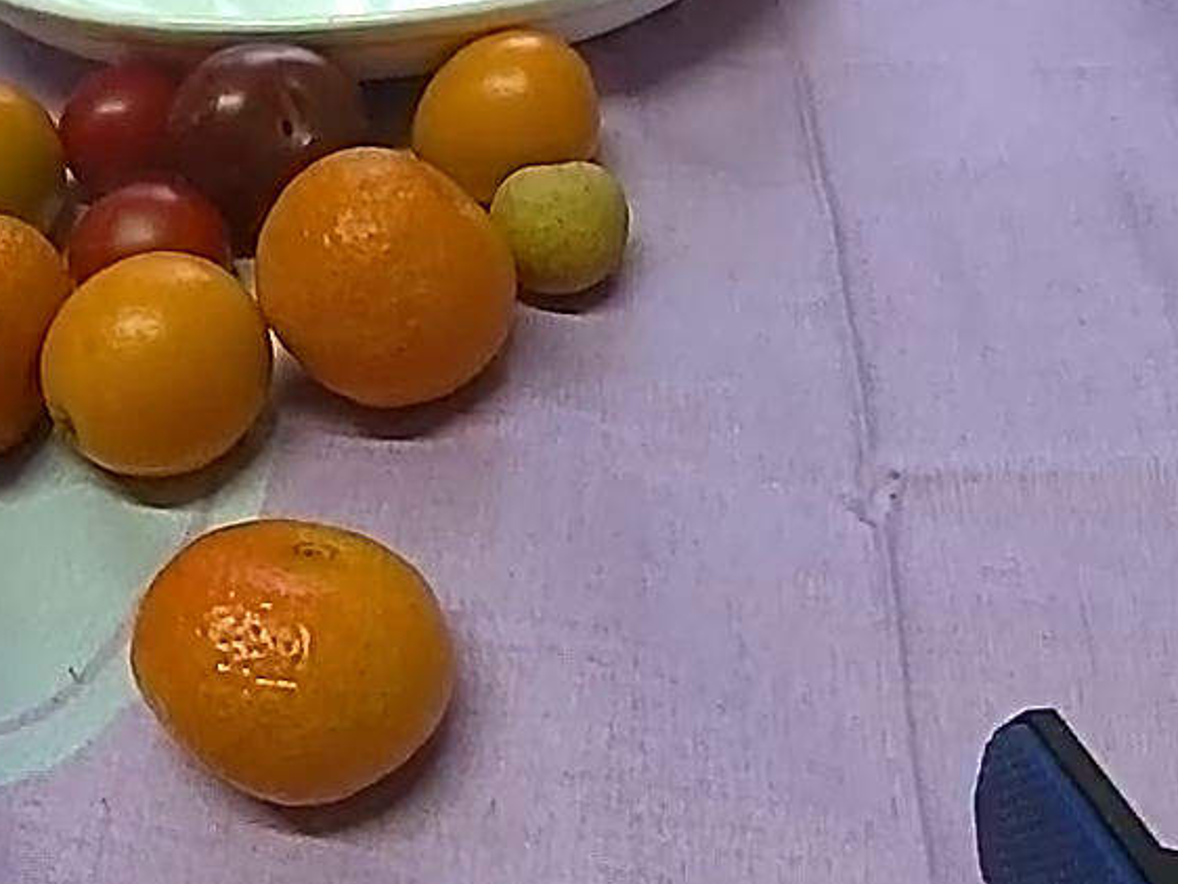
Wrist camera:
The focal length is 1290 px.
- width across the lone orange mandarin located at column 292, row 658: 4 cm
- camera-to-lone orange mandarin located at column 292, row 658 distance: 16 cm
